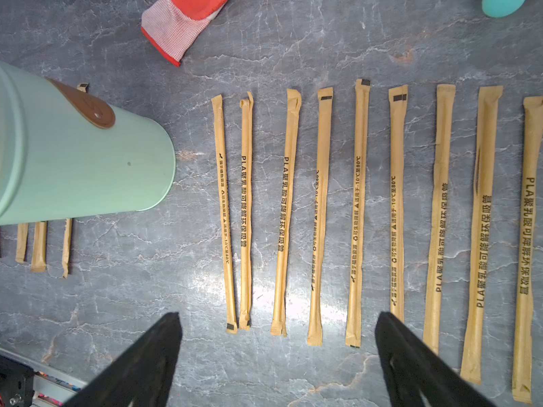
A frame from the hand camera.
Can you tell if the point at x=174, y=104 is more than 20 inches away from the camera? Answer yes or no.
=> no
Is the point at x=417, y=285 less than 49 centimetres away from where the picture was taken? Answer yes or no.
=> yes
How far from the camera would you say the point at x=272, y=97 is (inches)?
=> 9 inches
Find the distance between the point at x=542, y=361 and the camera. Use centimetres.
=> 19 centimetres
